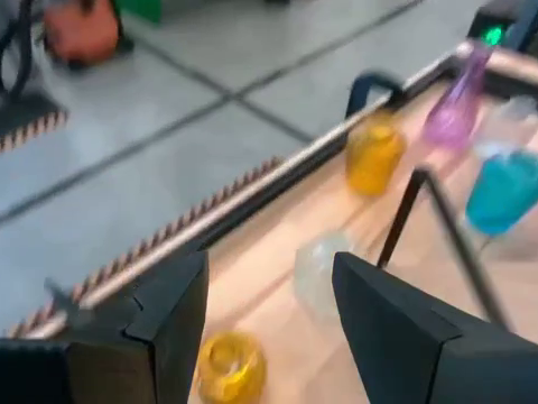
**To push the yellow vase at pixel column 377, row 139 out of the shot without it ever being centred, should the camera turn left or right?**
left

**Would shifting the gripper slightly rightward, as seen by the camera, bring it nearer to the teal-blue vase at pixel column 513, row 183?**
yes

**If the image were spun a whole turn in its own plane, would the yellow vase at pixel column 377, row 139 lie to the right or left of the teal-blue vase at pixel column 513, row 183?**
left

